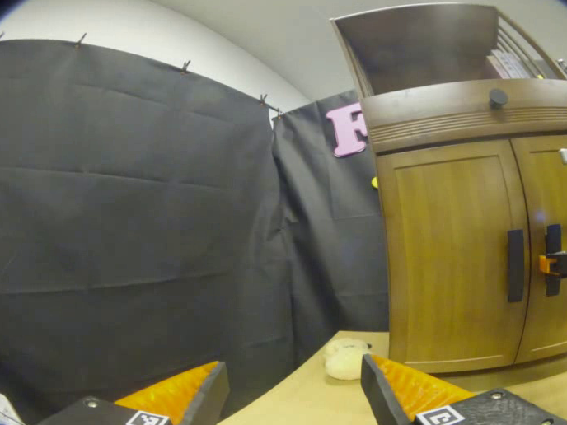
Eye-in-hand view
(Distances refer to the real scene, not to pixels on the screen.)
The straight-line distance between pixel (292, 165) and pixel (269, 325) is 4 feet.
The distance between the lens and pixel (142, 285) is 3 feet.
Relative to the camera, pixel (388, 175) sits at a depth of 2 feet.
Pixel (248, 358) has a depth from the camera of 4 feet.
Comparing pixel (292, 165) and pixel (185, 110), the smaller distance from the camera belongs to pixel (185, 110).
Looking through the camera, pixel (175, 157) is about 4 feet away.
